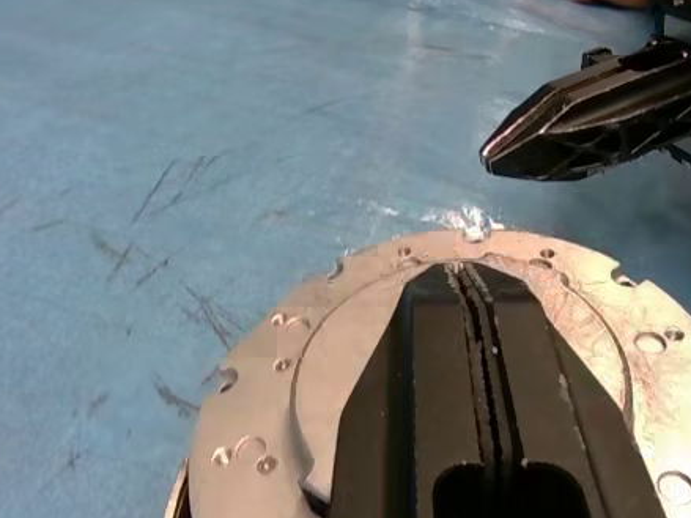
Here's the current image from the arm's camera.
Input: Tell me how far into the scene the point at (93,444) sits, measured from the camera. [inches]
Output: 6.0
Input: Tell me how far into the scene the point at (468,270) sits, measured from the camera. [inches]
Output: 3.6
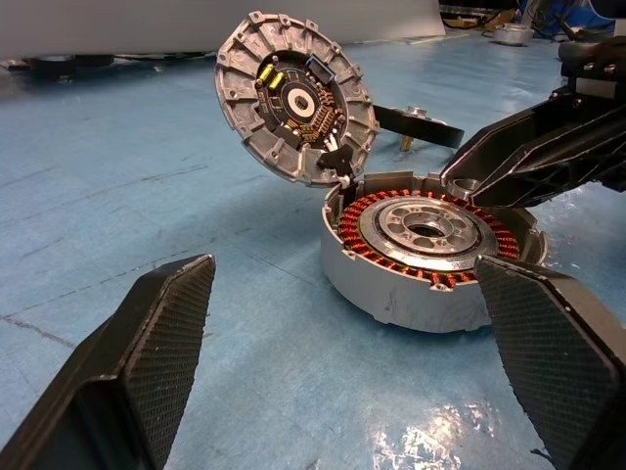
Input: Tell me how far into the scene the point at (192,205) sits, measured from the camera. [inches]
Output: 9.2
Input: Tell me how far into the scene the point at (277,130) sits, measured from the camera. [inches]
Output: 7.1
